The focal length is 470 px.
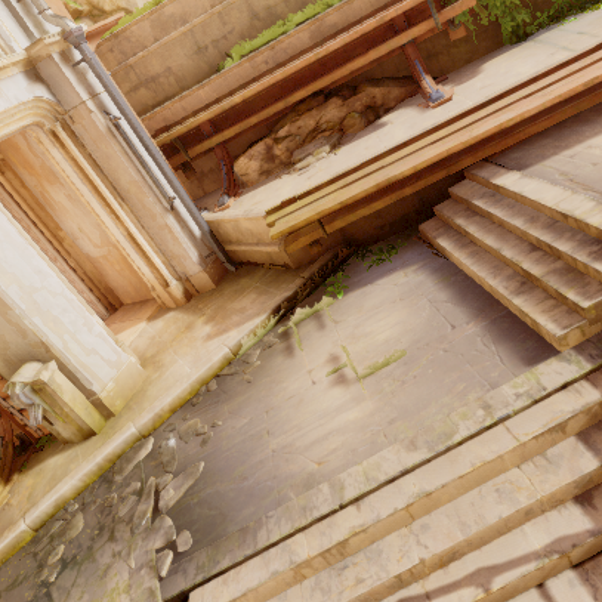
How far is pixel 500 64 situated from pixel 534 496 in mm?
6449

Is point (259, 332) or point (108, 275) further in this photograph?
point (108, 275)

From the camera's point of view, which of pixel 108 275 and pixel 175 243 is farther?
pixel 108 275

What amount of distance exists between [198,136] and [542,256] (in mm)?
6914

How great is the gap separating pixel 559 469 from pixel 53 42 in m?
7.75

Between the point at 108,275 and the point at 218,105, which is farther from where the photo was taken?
the point at 108,275

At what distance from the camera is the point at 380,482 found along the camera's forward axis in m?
4.08

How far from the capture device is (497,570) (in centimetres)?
361

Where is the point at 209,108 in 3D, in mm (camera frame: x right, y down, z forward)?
(-1730, -3654, 8576)

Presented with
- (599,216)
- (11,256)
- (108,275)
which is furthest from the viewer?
(108,275)

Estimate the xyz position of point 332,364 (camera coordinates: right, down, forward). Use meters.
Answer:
(0.36, 0.70, 5.55)

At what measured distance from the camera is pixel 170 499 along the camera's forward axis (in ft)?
16.7

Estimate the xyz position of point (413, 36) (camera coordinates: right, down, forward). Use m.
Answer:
(1.89, -4.47, 7.50)

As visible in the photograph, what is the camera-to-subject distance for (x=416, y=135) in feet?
20.8

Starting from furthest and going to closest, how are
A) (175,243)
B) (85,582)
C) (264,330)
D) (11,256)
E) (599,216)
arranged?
(175,243)
(264,330)
(11,256)
(85,582)
(599,216)

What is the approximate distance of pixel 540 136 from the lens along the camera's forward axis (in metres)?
6.14

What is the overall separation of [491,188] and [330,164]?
255cm

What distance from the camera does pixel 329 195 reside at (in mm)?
6401

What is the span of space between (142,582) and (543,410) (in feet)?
12.3

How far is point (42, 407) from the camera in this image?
241 inches

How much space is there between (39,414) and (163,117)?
586 centimetres

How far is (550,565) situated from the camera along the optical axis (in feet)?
11.5

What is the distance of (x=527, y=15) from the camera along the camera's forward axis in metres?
7.42
